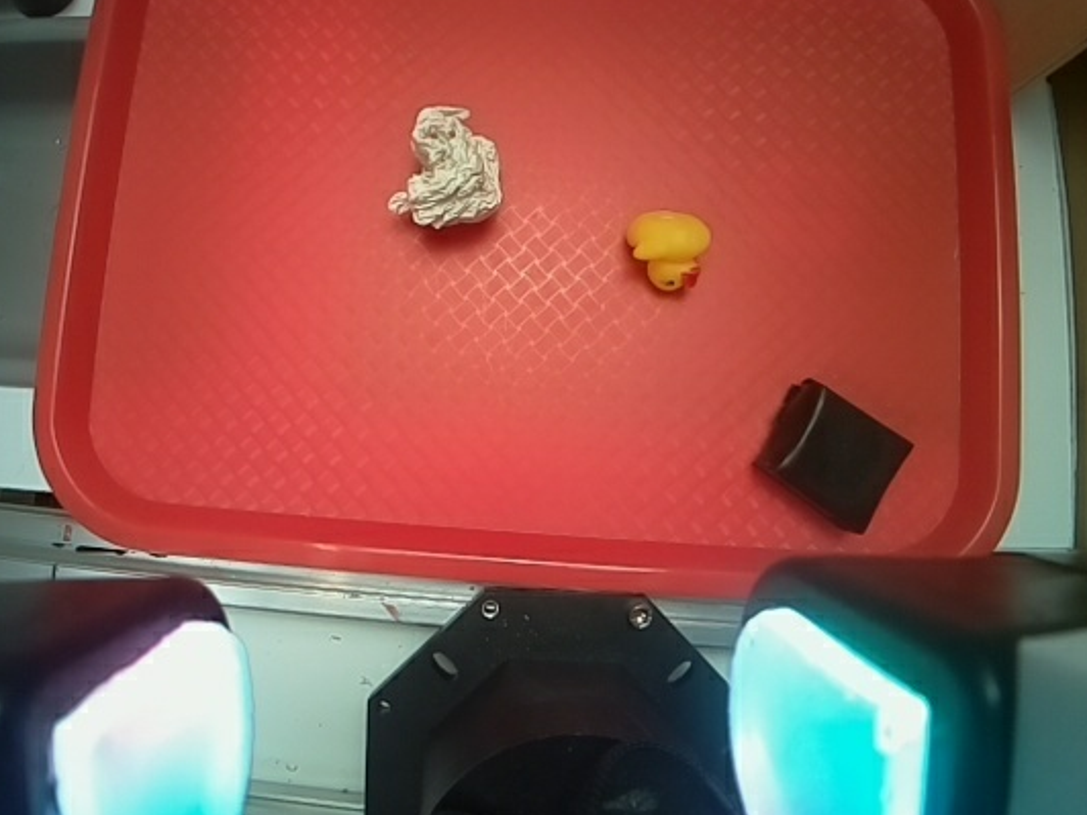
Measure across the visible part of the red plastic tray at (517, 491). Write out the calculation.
True span ≈ 41.0 cm
Edges: (63, 201), (1015, 274)
Apparent span = √((1015 - 63)² + (274 - 201)²) = 955 px
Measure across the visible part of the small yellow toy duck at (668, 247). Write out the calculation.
True span ≈ 3.3 cm
Edges: (668, 211), (668, 291)
Apparent span = 291 - 211 = 80 px
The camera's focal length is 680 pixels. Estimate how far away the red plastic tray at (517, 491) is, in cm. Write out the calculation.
Distance = focal length · true span / apparent span = 680 · 41.0 / 955 = 29.2 cm
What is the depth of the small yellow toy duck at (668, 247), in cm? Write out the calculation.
Distance = focal length · true span / apparent span = 680 · 3.3 / 80 = 28.1 cm
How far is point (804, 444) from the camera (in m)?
0.259
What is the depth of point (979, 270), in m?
0.279
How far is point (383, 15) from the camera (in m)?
0.300
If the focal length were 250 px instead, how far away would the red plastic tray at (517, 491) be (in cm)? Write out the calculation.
Distance = focal length · true span / apparent span = 250 · 41.0 / 955 = 10.7 cm
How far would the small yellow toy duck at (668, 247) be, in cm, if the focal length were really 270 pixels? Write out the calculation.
Distance = focal length · true span / apparent span = 270 · 3.3 / 80 = 11.1 cm
